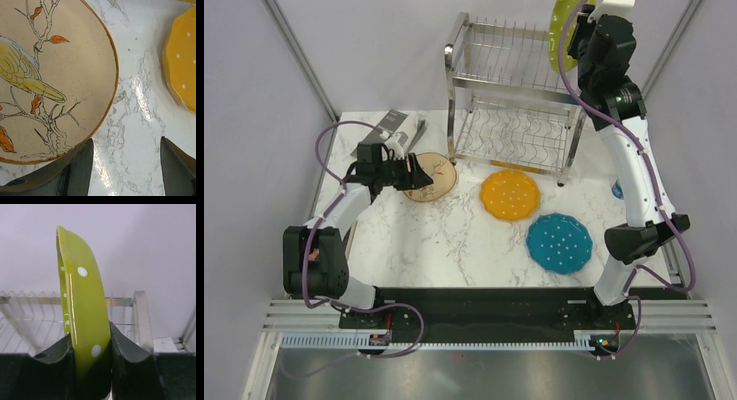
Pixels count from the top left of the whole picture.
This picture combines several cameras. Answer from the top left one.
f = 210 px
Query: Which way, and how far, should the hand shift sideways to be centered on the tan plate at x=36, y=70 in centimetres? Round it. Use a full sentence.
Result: The side offset from the fingertips to the tan plate at x=36, y=70 works out to 10 cm to the left.
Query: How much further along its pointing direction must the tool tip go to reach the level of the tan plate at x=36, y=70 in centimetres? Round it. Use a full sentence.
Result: The remaining forward travel before the fingers are even with the tan plate at x=36, y=70 is 10 cm.
